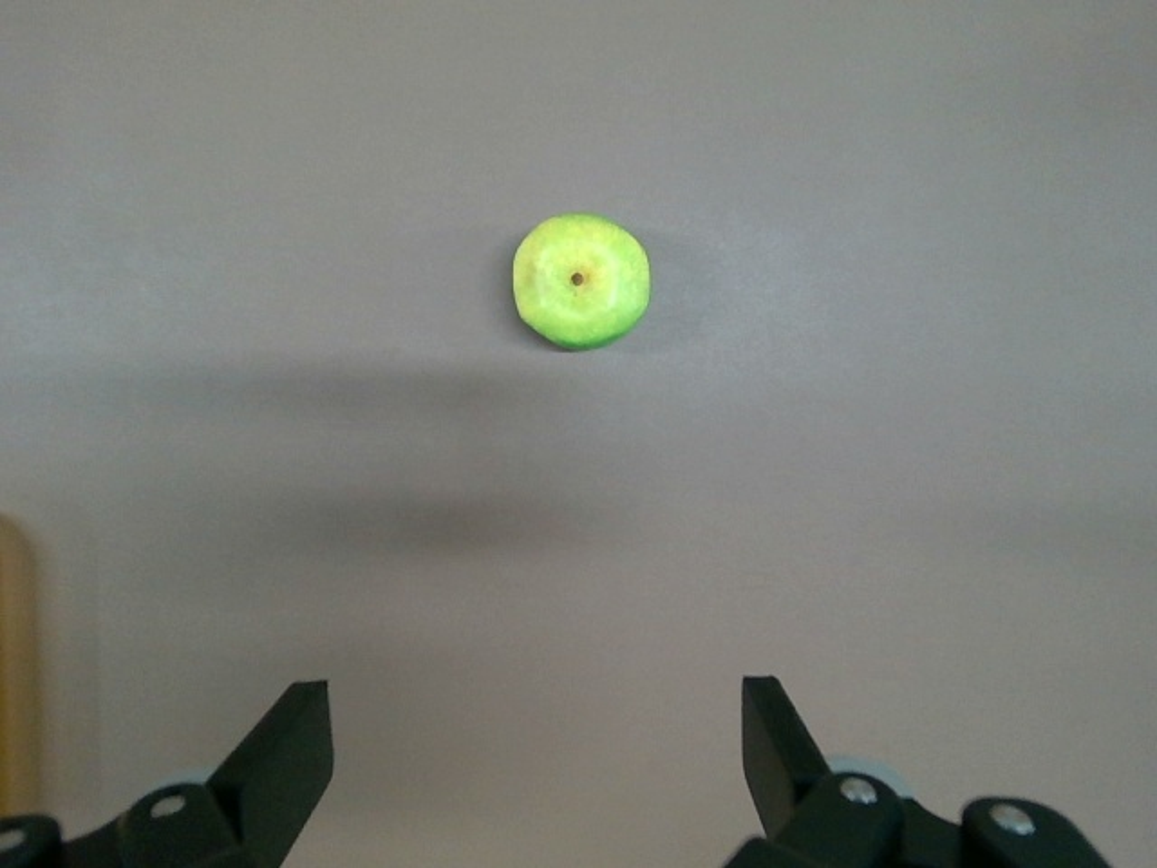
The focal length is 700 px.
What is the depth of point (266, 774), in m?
0.119
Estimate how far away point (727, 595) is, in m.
0.476
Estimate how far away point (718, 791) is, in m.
0.495
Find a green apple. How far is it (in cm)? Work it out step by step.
Location: (581, 266)
Opposite edges: (514, 281), (649, 281)
Size in pixels = 649 - 514 = 135 px
Real size ≈ 7.6 cm
Depth = focal length × real size / size in pixels = 700 × 7.6 / 135 = 39.4 cm
